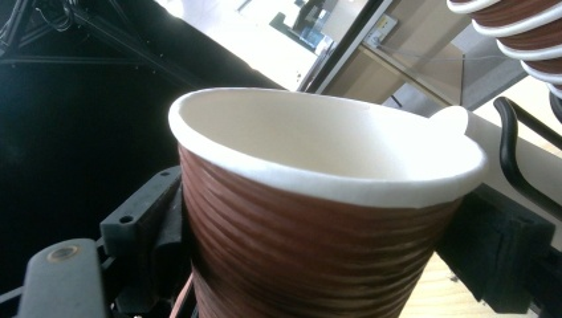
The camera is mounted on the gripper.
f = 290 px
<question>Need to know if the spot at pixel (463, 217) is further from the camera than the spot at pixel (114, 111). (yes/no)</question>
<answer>No.</answer>
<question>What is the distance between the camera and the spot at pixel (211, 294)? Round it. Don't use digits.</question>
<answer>Seven centimetres.</answer>
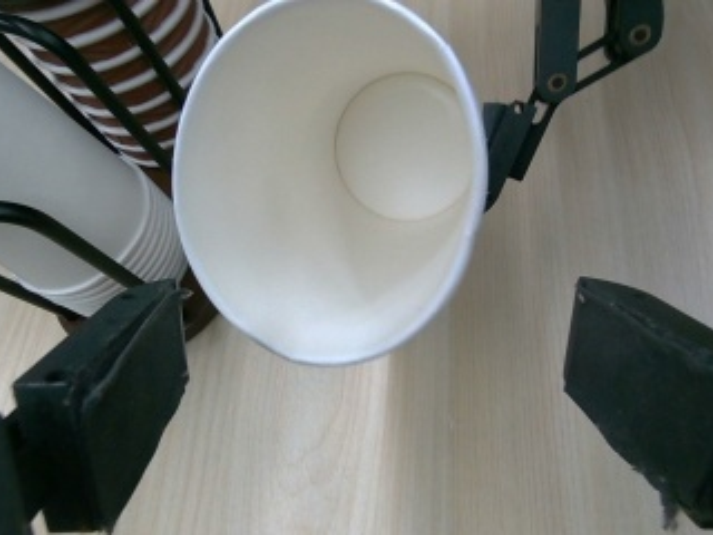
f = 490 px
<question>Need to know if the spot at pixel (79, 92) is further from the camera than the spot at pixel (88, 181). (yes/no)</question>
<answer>Yes.</answer>
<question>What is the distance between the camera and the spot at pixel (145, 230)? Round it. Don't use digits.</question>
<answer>Twenty-two centimetres.</answer>
